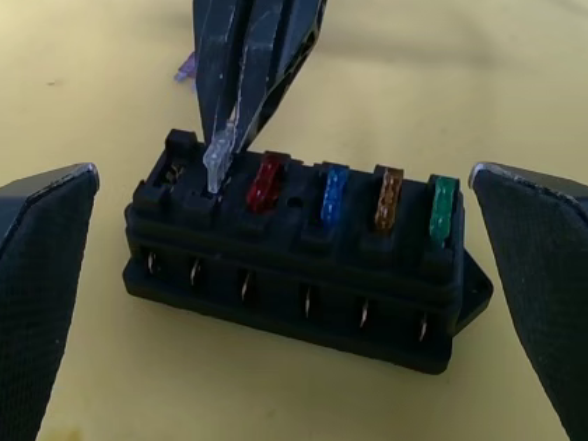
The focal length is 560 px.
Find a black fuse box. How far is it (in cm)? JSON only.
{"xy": [347, 286], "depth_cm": 14.4}
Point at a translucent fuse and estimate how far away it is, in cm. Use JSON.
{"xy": [444, 196], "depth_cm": 14.5}
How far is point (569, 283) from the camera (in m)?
0.074
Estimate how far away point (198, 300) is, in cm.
16.1
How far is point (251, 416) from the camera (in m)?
0.147
